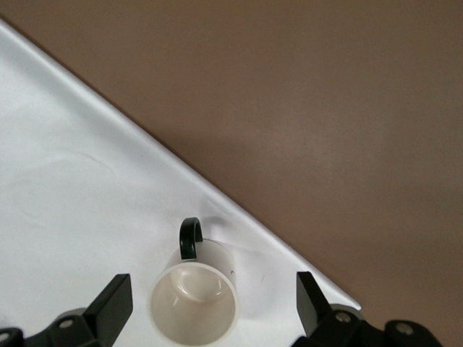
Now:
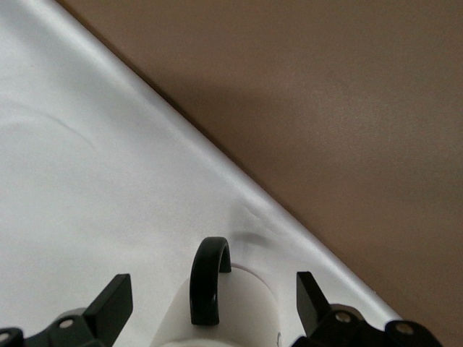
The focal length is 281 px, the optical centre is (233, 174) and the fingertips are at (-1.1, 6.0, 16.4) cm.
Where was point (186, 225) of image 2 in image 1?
[171, 214]
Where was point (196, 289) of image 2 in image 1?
[183, 238]
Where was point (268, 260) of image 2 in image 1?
[225, 233]
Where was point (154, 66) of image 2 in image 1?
[152, 122]
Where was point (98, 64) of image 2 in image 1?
[117, 122]
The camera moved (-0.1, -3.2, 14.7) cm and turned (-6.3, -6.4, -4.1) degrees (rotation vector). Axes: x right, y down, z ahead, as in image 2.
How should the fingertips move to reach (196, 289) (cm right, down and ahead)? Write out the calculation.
In image 1: (183, 238)
Lens distortion: small
With the camera's turn undone = (183, 238) rotated by (6.3, 6.4, 4.1) degrees = (212, 203)
Disparity in y = 203 − 289 = -86 px
Pixels from centre = 203 − 174 = 29 px
Depth = (focal length × move down − pixels from centre × move ahead) / disparity = (281 × (-3.2) − 29 × 14.7) / (-86) = (-899.2 − 426.3) / (-86) = -1325.5 / (-86) = 15.4 cm
Right of the camera = (x − centre x) × depth / focal length = (196 − 233) × 15.4 / 281 = -2.0 cm
Down from the camera = (y − centre y) × depth / focal length = (289 − 174) × 15.4 / 281 = 6.3 cm
From the fingertips = (right, down, depth) − fingertips = (-2.0, 6.3, 15.4) − (-1.1, 6.0, 16.4) = (-0.9, 0.3, -1.0) cm
Would the fingertips close on that exact spot? yes
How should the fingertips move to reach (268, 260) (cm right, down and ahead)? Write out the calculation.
In image 1: (225, 233)
Lens distortion: small
With the camera's turn undone = (225, 233) rotated by (6.3, 6.4, 4.1) degrees = (253, 202)
Disparity in y = 202 − 260 = -58 px
Pixels from centre = 202 − 174 = 28 px
Depth = (focal length × move down − pixels from centre × move ahead) / disparity = (281 × (-3.2) − 28 × 14.7) / (-58) = (-899.2 − 411.6) / (-58) = -1310.8 / (-58) = 22.6 cm
Right of the camera = (x − centre x) × depth / focal length = (268 − 233) × 22.6 / 281 = 2.8 cm
Down from the camera = (y − centre y) × depth / focal length = (260 − 174) × 22.6 / 281 = 6.9 cm
From the fingertips = (right, down, depth) − fingertips = (2.8, 6.9, 22.6) − (-1.1, 6.0, 16.4) = (3.9, 0.9, 6.2) cm
Would the fingertips close on that exact spot? no
